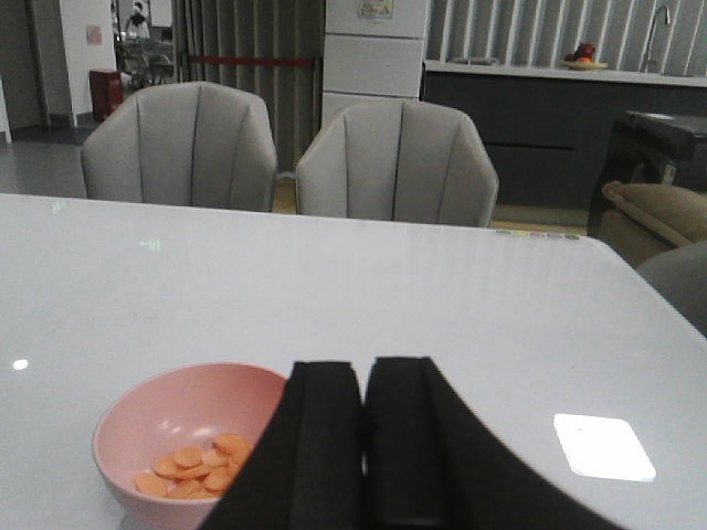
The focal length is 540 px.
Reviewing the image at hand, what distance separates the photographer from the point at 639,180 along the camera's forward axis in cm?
179.8

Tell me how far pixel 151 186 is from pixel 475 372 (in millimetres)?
1120

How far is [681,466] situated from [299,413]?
1.462 ft

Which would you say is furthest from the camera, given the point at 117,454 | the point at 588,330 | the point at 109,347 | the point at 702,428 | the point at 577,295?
the point at 577,295

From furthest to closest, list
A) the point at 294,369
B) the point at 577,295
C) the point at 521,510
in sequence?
the point at 577,295 → the point at 294,369 → the point at 521,510

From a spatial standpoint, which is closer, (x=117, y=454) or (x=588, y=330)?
(x=117, y=454)

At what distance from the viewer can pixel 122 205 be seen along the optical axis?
941 mm

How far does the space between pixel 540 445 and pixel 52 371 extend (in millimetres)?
424

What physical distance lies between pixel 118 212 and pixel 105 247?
155mm

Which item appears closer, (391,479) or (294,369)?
(391,479)

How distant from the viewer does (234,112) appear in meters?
1.378

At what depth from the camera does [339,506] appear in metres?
0.075

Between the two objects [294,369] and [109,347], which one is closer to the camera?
[294,369]

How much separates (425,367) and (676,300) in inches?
28.74

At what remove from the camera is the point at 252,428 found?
409 millimetres

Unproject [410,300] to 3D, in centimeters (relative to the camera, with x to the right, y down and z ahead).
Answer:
(7.2, 6.0, 65.7)

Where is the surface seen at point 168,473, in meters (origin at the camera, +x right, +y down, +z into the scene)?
(-0.123, 0.149, 0.369)

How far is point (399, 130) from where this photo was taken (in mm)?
1363

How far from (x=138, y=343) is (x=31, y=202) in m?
0.542

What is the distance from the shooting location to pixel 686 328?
2.096 feet

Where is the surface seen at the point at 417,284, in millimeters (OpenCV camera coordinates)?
(86, 42, 705)

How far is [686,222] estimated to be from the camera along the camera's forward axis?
1326 millimetres

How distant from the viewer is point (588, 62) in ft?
10.182
